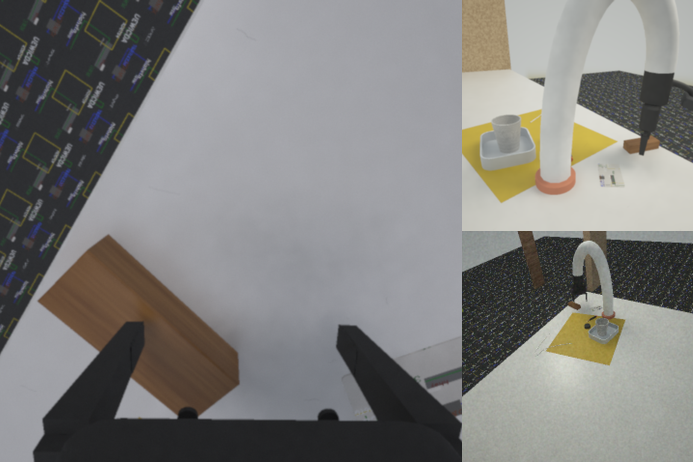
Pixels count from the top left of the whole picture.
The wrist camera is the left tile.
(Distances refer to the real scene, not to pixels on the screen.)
The distance of pixel x=448, y=33 from pixel x=102, y=17 is about 88.4 cm.
A straight line from the card seen at x=447, y=376 to the block seen at x=171, y=327 would be 16.4 cm long.
The camera's distance to the block seen at x=171, y=327 comes out to 14.7 cm.
